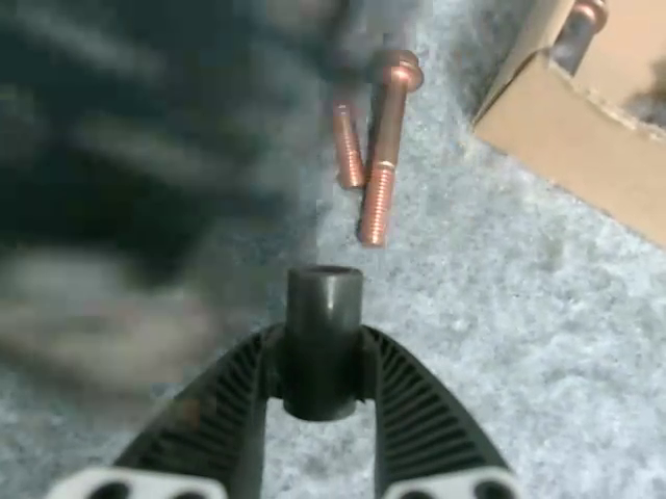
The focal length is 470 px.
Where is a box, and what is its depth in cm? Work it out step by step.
Location: (567, 125)
Opposite edges: (474, 123), (644, 123)
Size in pixels = 644 - 474 = 170 px
True size ≈ 5.7 cm
Distance = focal length · true size / size in pixels = 470 · 5.7 / 170 = 15.8 cm
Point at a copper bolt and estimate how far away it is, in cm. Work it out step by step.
Location: (401, 73)
Opposite edges: (379, 245), (406, 51)
Size in pixels = √((406 - 379)² + (245 - 51)²) = 196 px
True size ≈ 7.3 cm
Distance = focal length · true size / size in pixels = 470 · 7.3 / 196 = 17.5 cm
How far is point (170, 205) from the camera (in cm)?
15.6
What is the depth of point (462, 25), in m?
0.197
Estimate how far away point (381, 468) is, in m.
0.081
